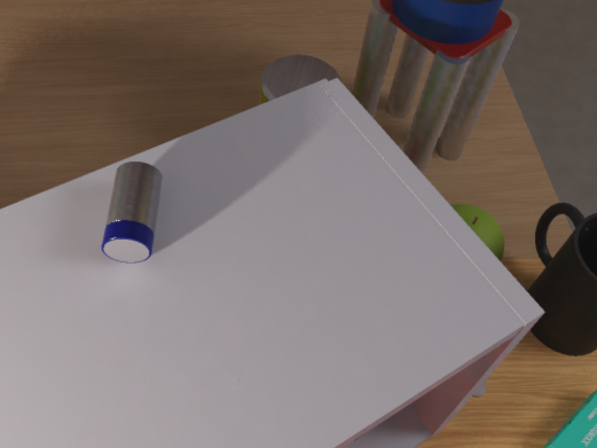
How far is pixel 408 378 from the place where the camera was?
1.141 feet

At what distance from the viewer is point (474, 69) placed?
611 mm

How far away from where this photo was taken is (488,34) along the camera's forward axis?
22.05 inches

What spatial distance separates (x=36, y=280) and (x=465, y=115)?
1.449 ft

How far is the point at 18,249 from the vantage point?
0.367 m

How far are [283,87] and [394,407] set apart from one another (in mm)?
338

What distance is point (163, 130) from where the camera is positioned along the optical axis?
27.56 inches

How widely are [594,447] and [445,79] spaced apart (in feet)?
1.008

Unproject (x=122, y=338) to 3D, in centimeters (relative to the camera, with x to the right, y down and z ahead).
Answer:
(-8.9, 5.7, 34.5)

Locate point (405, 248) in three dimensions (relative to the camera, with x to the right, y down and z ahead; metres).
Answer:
(0.061, 0.014, 0.390)

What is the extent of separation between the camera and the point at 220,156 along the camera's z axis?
0.414 meters

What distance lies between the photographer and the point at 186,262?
37.2 centimetres

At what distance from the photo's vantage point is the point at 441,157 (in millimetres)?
713
